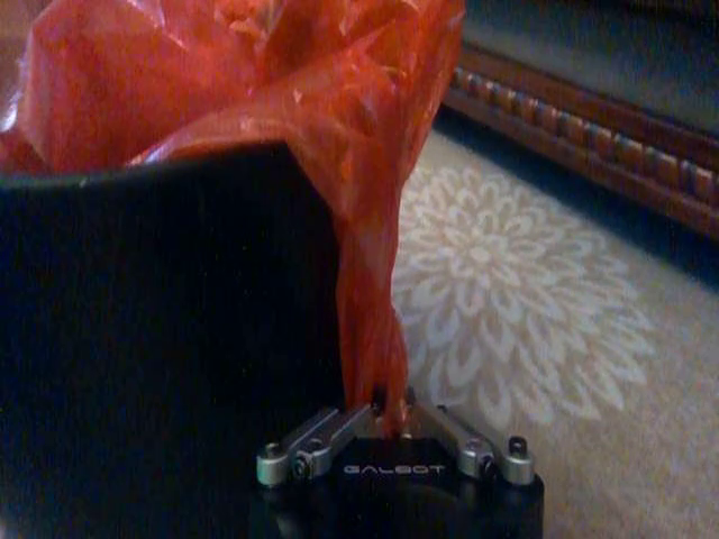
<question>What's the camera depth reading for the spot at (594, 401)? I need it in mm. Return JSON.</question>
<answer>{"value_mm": 387}</answer>
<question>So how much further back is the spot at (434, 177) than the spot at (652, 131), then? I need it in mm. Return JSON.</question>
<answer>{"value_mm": 207}</answer>
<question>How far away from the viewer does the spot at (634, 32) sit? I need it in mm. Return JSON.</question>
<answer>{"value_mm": 463}</answer>
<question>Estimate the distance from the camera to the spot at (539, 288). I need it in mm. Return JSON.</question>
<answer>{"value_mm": 502}</answer>
